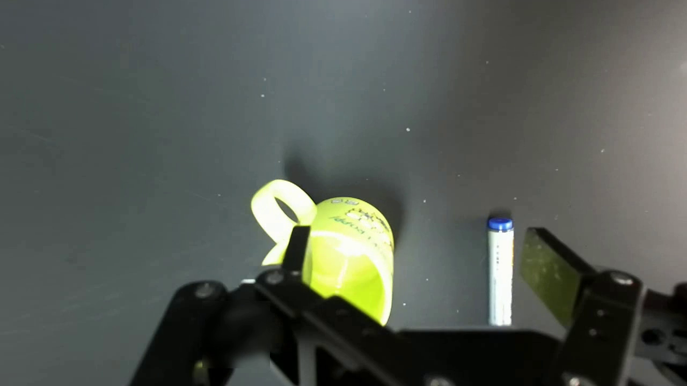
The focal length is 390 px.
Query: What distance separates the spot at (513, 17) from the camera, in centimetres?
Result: Roughly 28.1 cm.
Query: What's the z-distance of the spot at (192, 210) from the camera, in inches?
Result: 13.8 in or so.
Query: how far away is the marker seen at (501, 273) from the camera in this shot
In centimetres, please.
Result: It's about 30.8 cm away.
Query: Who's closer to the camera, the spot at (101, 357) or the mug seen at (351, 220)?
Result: It looks like the mug seen at (351, 220) is nearer.
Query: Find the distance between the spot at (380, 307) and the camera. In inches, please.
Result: Its depth is about 10.0 in.
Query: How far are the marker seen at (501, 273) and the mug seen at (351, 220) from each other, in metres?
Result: 0.132 m or so.
